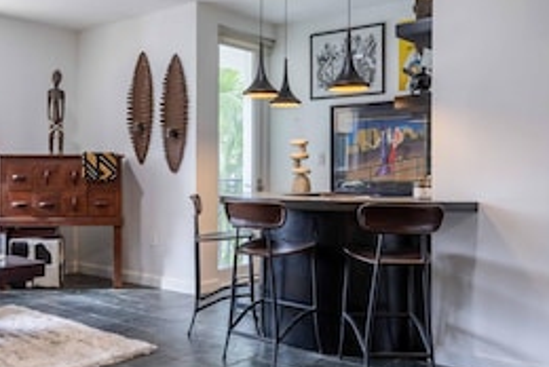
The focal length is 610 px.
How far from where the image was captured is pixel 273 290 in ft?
12.7

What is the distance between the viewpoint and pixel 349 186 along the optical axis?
19.5ft

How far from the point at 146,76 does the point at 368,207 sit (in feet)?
10.8

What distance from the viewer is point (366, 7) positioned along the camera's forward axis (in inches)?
230

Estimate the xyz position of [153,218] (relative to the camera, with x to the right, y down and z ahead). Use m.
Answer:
(-1.19, 0.33, 5.78)

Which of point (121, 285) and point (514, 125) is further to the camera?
point (121, 285)

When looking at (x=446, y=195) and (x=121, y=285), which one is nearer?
(x=446, y=195)

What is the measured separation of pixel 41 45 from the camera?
6.06 meters

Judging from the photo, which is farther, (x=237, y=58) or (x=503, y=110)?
(x=237, y=58)

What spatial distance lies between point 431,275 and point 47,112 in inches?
168

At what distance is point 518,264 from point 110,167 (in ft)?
11.8

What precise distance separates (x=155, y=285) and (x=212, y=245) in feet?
2.18

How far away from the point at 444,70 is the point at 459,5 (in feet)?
1.23

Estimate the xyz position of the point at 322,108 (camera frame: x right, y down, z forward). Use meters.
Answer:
(0.44, -0.75, 6.21)

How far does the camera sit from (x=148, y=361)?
138 inches

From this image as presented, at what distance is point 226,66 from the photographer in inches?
252

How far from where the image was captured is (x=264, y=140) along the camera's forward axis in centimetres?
663

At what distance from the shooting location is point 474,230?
3.65 metres

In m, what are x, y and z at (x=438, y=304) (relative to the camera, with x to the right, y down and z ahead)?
(0.92, 0.70, 3.76)

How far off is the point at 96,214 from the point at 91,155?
0.56m

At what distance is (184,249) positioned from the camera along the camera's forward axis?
18.2ft
